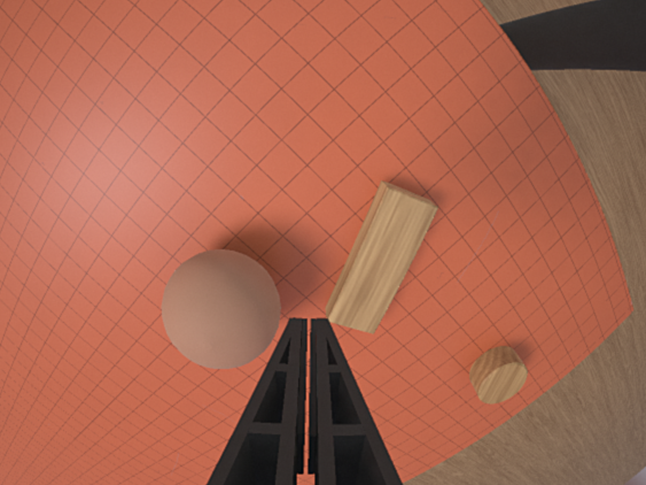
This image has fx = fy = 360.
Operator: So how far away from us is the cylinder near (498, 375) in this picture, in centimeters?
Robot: 24.1 cm.
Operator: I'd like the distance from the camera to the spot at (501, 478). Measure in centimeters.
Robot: 169.4 cm.
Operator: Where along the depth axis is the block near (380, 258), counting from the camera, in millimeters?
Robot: 204 mm.
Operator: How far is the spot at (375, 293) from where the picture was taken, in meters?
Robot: 0.213 m.
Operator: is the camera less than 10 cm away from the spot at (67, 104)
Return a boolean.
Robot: False
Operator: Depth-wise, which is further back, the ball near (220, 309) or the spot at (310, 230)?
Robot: The spot at (310, 230).
